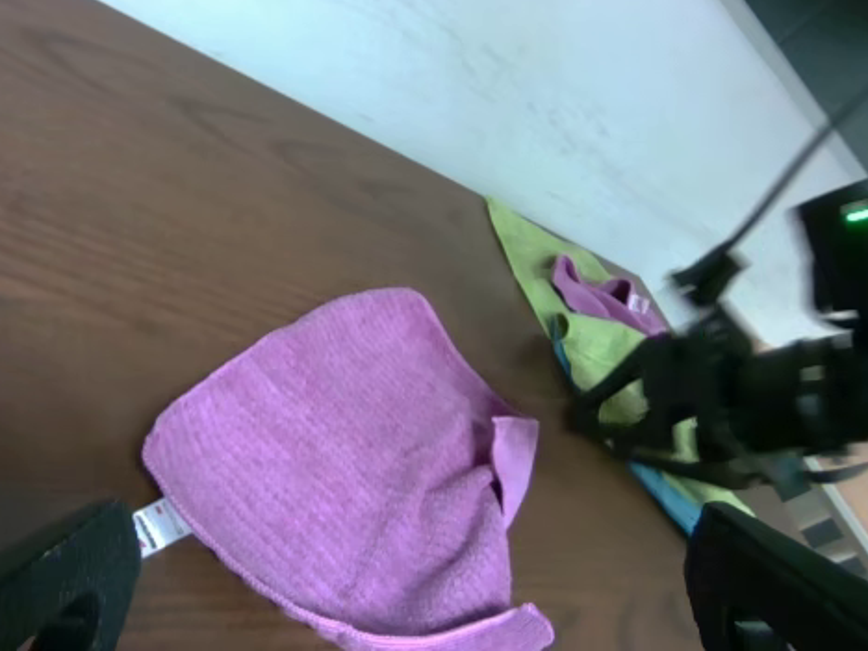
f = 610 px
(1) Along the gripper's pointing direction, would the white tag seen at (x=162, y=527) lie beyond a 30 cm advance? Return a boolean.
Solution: False
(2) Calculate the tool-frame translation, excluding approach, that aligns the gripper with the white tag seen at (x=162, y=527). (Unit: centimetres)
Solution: left 11.5, then down 14.1
